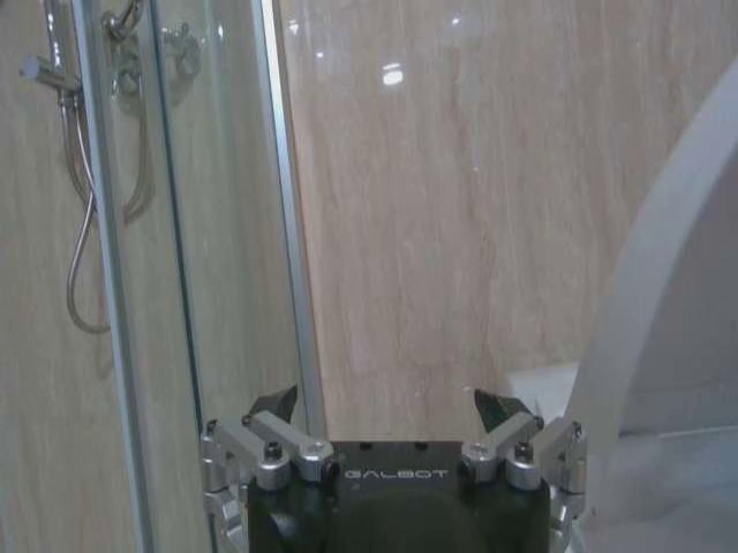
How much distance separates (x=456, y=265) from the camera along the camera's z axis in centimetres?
66.1

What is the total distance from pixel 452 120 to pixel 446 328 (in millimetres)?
282

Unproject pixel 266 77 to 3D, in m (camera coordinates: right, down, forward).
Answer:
(-0.186, -0.266, 0.632)

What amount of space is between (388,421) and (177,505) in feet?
1.428

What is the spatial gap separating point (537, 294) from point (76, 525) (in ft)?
3.080

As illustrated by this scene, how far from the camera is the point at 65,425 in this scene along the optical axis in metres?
0.713

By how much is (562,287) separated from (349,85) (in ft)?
1.545

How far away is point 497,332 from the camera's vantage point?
649 mm

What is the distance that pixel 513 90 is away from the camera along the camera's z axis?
0.647 metres

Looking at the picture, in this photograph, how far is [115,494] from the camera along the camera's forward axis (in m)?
0.711

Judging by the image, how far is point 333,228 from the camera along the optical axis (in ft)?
2.271

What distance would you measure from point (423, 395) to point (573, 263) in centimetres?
31.2

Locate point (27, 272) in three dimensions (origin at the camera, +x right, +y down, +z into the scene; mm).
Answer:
(-675, -16, 706)

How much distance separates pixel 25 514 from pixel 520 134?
1094mm

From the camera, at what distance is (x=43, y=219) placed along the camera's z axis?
2.285 ft

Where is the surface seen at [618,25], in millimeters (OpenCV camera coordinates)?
(414, -328, 618)

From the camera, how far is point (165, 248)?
676 millimetres

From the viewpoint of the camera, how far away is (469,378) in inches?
25.75
